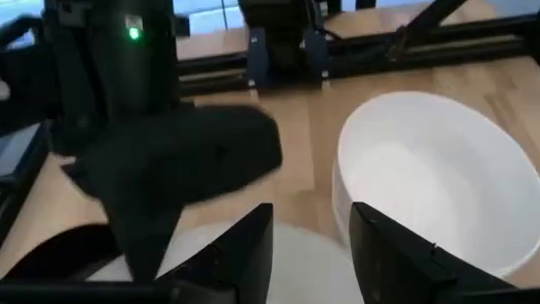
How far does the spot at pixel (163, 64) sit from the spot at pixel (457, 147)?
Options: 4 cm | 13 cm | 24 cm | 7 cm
24 cm
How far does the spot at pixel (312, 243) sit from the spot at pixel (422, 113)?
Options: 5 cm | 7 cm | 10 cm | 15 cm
15 cm
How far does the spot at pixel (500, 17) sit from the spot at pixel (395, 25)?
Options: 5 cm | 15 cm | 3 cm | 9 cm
15 cm
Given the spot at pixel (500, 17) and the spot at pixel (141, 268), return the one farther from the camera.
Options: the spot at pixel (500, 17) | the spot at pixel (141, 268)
the spot at pixel (500, 17)
